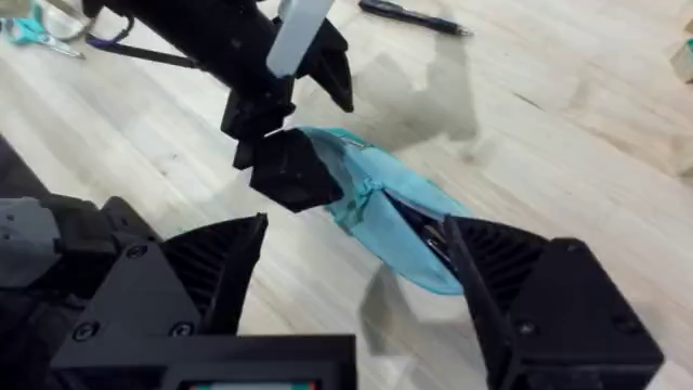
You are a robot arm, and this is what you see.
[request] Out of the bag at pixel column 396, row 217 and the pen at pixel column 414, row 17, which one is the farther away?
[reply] the pen
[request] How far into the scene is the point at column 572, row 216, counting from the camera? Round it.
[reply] 38 cm
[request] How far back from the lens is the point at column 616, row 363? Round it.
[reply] 10 cm
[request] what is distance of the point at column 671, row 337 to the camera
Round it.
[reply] 33 cm
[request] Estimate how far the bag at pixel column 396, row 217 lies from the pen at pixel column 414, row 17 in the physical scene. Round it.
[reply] 26 cm
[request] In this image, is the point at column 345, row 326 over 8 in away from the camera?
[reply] yes
